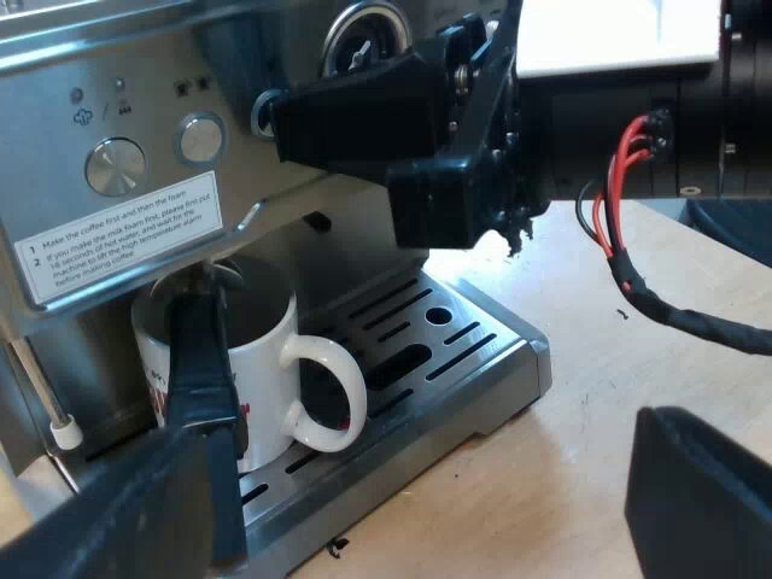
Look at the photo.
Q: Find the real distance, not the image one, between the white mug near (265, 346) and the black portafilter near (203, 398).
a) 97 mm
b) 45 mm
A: a) 97 mm
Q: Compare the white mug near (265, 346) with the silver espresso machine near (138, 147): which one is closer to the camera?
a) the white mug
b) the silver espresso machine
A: b) the silver espresso machine
